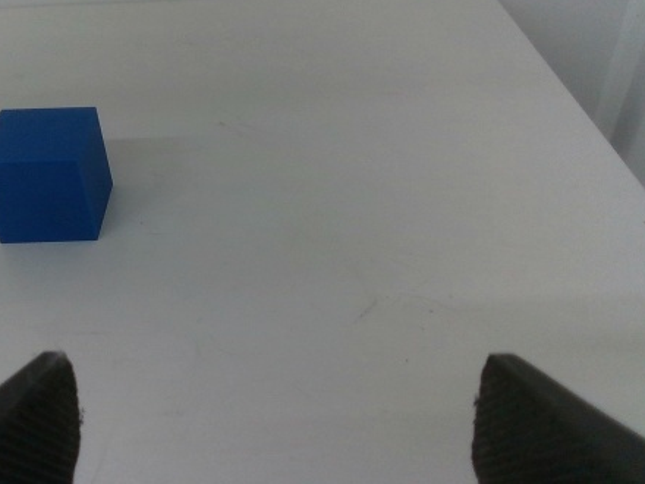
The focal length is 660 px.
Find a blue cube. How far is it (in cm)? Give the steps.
Location: (41, 175)
Opposite edges: (39, 109), (43, 241)
Apparent span = √((43 - 39)² + (241 - 109)²) = 132 px
True span ≈ 6.9 cm
Distance = focal length · true span / apparent span = 660 · 6.9 / 132 = 34.5 cm
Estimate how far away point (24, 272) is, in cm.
33.5
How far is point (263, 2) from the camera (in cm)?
58.8
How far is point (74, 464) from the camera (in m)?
0.115
